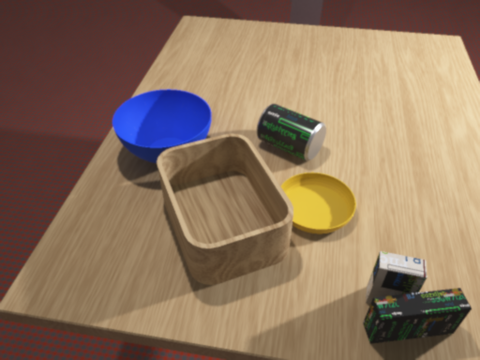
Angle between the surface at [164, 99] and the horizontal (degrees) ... 73
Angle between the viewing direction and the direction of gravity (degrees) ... 46
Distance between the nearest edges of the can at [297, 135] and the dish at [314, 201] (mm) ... 36
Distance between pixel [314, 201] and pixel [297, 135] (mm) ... 120
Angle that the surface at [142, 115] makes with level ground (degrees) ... 60
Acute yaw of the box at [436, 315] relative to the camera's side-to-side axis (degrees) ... 7
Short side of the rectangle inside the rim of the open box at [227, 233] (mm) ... 141
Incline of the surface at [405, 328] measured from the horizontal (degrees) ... 90
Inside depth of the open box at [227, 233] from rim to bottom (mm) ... 78
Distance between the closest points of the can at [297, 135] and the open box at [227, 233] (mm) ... 73
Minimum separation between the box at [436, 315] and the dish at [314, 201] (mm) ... 142
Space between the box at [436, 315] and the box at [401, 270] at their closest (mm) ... 7
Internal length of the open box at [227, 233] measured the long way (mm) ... 198
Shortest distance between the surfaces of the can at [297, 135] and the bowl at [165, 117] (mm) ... 86
